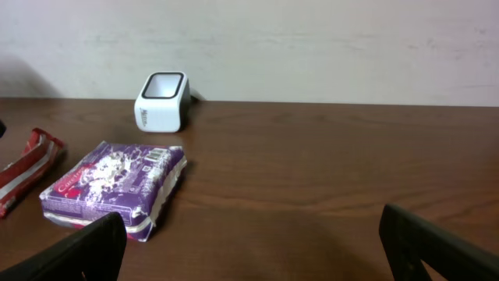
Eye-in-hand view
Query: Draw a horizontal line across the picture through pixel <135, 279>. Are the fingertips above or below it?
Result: Above
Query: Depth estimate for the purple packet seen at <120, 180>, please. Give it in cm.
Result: 28.2 cm
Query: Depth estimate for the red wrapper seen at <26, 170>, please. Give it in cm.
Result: 35.7 cm
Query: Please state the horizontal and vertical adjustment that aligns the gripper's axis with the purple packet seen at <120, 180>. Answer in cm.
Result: Left by 14.3 cm and down by 8.8 cm
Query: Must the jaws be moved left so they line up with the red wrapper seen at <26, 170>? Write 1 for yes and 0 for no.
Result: 1
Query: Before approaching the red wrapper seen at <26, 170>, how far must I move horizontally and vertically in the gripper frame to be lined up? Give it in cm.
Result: Left by 31.6 cm and down by 11.8 cm
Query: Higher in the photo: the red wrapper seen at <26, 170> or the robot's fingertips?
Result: The red wrapper seen at <26, 170>
